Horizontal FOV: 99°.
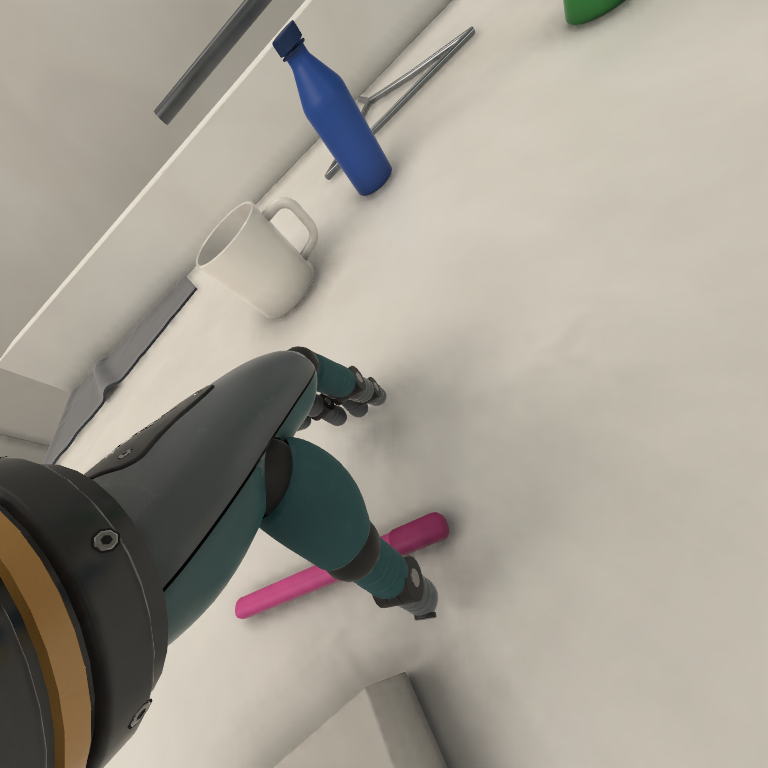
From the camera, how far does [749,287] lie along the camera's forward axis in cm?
15.6

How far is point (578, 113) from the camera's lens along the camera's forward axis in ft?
0.901

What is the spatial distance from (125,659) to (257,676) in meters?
0.210

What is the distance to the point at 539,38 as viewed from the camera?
36.3cm

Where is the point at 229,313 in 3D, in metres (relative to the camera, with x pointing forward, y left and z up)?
(0.494, 0.233, 0.106)

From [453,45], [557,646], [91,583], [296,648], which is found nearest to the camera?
[91,583]

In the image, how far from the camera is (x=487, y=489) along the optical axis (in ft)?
0.588

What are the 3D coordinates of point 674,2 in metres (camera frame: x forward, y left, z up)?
(0.272, -0.240, 0.316)

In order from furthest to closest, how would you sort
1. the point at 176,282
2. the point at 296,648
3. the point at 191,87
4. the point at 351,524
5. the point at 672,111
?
the point at 176,282 → the point at 191,87 → the point at 672,111 → the point at 296,648 → the point at 351,524

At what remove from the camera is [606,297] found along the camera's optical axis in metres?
0.191

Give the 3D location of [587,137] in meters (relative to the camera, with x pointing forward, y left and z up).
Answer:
(0.257, -0.159, 0.193)

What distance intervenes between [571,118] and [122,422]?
2.290 ft

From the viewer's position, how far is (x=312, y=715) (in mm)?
176

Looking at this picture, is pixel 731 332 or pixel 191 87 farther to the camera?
pixel 191 87

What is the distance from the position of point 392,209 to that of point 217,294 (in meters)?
0.354

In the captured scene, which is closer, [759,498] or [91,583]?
[91,583]

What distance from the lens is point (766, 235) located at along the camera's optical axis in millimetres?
162

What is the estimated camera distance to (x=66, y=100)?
2.554 feet

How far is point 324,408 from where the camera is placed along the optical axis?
214 millimetres

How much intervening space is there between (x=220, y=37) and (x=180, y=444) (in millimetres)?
469

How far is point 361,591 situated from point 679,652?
0.142 m

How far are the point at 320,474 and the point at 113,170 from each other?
48.06 inches

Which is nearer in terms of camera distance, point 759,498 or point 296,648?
point 759,498
